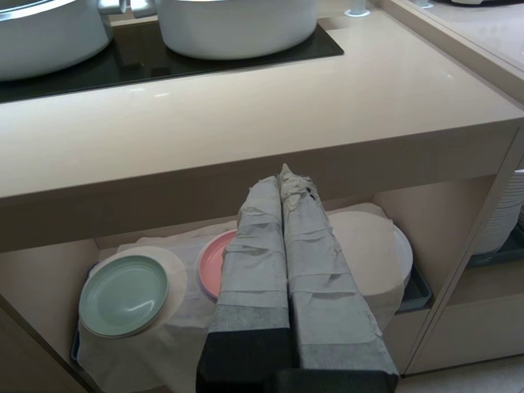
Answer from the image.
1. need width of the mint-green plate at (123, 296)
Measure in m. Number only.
0.189
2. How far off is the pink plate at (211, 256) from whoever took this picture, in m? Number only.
0.840
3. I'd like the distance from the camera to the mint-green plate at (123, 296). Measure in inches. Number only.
31.0
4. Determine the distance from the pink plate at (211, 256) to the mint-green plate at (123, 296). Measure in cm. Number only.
21.1
